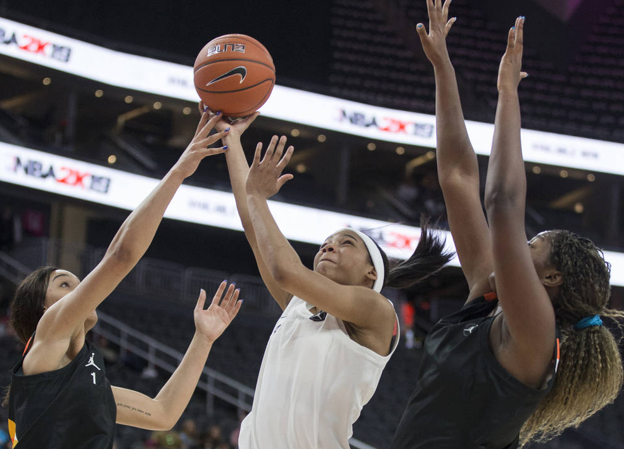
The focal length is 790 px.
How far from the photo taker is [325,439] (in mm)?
2918

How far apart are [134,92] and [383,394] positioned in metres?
8.98

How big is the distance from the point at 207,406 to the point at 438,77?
1084 centimetres

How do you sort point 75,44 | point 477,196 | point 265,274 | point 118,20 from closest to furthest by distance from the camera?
point 477,196 → point 265,274 → point 75,44 → point 118,20

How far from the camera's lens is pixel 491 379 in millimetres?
2331

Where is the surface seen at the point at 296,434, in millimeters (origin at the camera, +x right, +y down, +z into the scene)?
(-57, 764, 2885)

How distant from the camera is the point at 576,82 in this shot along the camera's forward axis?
22981mm

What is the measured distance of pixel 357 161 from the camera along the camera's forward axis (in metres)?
23.3

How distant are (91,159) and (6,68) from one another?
3.22m

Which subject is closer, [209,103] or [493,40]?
[209,103]

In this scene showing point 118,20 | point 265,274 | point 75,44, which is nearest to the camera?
point 265,274

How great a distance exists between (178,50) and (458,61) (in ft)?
26.1

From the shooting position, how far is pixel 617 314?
2.57 m

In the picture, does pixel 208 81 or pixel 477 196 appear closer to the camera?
pixel 477 196

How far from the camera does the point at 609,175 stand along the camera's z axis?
67.2 ft

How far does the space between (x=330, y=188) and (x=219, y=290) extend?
18.2 m

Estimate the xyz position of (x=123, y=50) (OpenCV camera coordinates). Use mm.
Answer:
(-4378, -4054, 18447)

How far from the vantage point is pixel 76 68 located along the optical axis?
17797 mm

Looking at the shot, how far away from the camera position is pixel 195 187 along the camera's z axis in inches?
714

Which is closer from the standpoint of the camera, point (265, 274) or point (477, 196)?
point (477, 196)

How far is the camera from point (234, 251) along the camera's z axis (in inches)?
854

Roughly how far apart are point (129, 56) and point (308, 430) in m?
16.9

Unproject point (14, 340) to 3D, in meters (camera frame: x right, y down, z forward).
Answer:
(-4.79, 1.87, 12.80)
